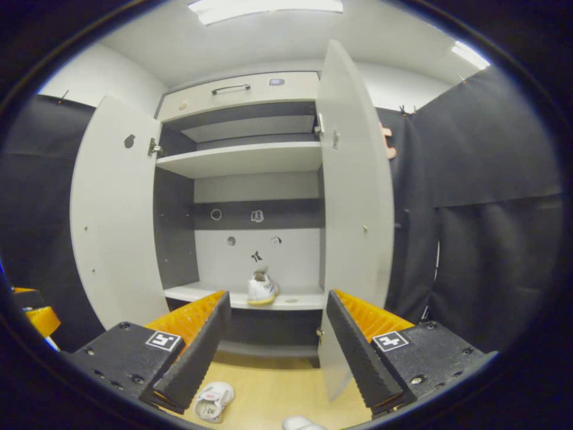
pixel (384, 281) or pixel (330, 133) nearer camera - pixel (384, 281)
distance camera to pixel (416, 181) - 89 cm
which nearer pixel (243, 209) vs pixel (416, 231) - pixel (243, 209)
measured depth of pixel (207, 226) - 72 cm
